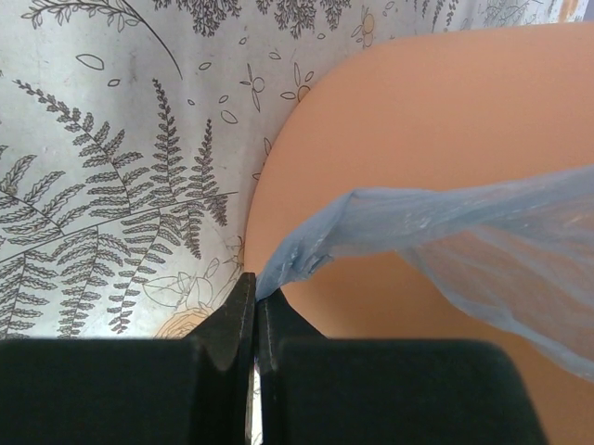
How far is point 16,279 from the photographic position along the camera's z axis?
4.73 inches

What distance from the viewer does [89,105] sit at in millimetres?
122

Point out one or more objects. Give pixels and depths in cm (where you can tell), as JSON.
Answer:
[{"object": "printed table", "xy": [56, 184], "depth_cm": 12.1}, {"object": "bag", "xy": [518, 249]}]

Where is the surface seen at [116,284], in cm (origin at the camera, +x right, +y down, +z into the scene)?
(-7.0, 2.4, 14.9)

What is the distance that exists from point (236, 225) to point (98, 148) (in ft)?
0.25

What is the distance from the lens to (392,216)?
0.429 feet

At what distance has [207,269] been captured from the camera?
0.18 m

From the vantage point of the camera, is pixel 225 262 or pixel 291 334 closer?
pixel 291 334

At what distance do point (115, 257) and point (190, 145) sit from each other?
52 mm

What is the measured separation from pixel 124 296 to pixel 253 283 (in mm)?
61

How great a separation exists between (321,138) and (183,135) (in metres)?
0.06

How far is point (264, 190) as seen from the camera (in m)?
0.19

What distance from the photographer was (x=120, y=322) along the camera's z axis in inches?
6.10

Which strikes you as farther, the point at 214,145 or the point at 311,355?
the point at 214,145

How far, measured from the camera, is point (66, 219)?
12.7 cm

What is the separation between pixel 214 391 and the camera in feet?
0.14

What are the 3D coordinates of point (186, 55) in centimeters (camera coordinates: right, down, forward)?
(-4.1, -6.1, 14.3)

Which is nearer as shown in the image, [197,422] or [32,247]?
[197,422]
